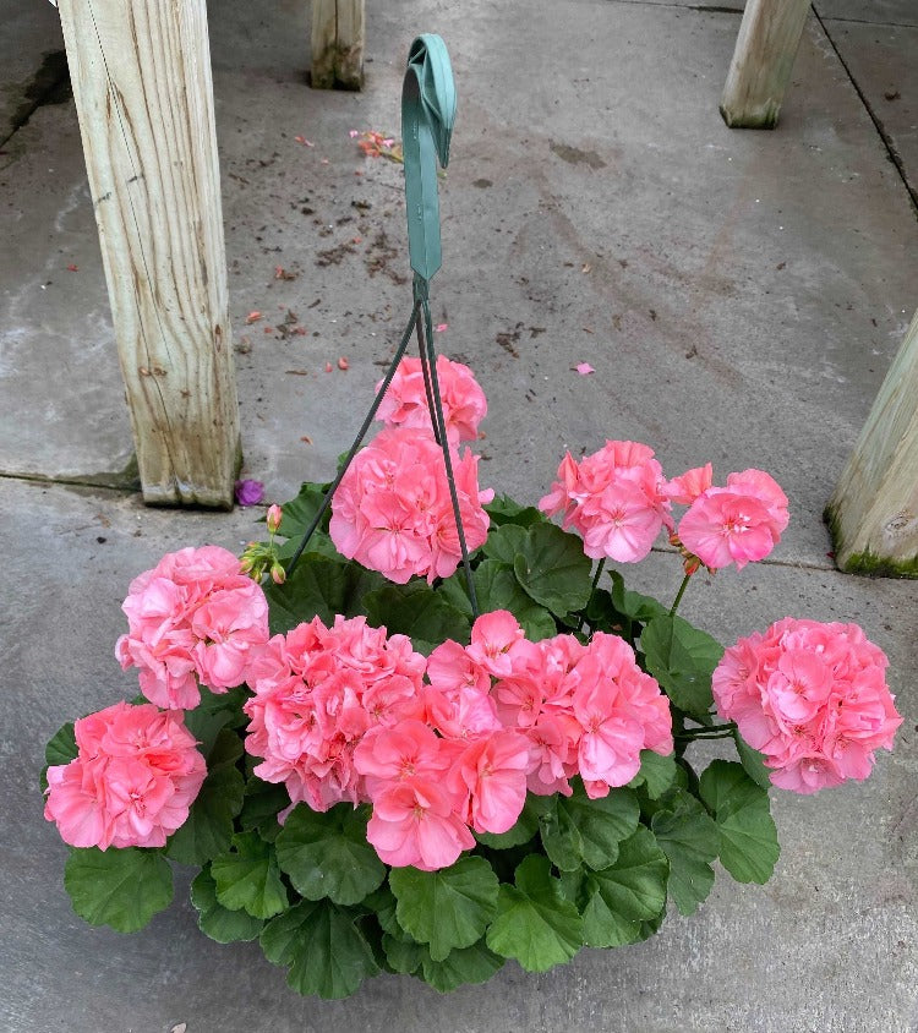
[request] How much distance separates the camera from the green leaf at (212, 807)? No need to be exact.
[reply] About 959 millimetres
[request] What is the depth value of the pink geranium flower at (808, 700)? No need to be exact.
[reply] About 890 millimetres
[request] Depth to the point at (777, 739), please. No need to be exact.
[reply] About 900 millimetres
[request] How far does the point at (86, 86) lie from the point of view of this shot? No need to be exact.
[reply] About 1155 millimetres
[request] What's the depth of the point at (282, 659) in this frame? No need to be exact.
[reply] About 847 millimetres
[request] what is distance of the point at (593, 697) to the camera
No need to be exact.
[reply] About 844 millimetres
